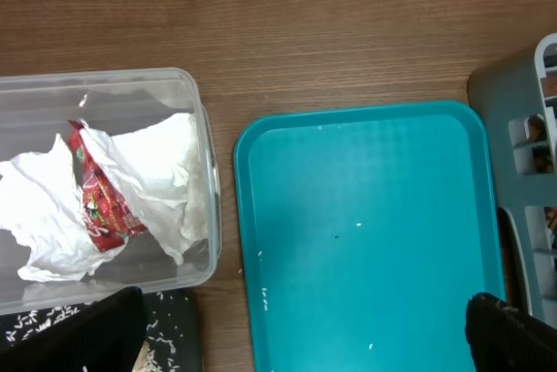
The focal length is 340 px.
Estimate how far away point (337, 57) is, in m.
0.403
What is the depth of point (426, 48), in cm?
41.7
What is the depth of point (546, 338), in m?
0.067
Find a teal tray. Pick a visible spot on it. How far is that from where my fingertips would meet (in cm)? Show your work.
Where the fingertips would meet: at (305, 306), depth ≈ 9.5 cm
Teal tray: at (370, 244), depth ≈ 39.8 cm
Ahead = object depth - fingertip depth = 39.8 - 9.5 = 30.3 cm
Right of the fingertips ≈ 7.5 cm
Down from the fingertips ≈ 3.4 cm
Distance = √(ahead² + right² + down²) = √(30.3² + 7.5² + 3.4²) = 31.4 cm
